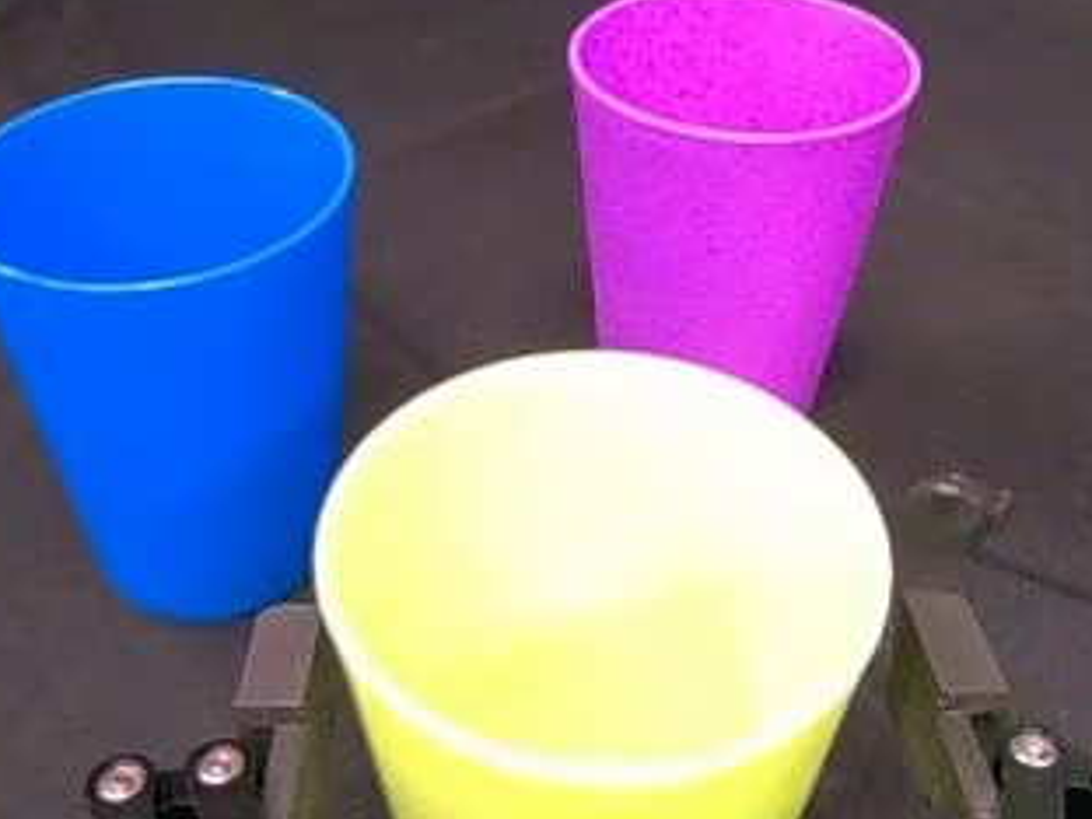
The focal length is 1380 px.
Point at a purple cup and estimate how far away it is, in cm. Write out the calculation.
Location: (740, 197)
Edge pixels: (575, 128), (872, 222)
Span in pixels = √((872 - 575)² + (222 - 128)²) = 312 px
Actual span ≈ 5.6 cm
Distance = focal length · actual span / span in pixels = 1380 · 5.6 / 312 = 24.8 cm
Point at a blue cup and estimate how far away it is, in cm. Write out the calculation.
Location: (166, 334)
Edge pixels: (32, 411), (353, 263)
Span in pixels = √((353 - 32)² + (411 - 263)²) = 353 px
Actual span ≈ 5.5 cm
Distance = focal length · actual span / span in pixels = 1380 · 5.5 / 353 = 21.5 cm
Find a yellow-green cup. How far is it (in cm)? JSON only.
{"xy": [600, 649], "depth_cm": 19.4}
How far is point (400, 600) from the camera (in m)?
0.17
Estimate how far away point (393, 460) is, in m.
0.16
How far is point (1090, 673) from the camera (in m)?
0.24
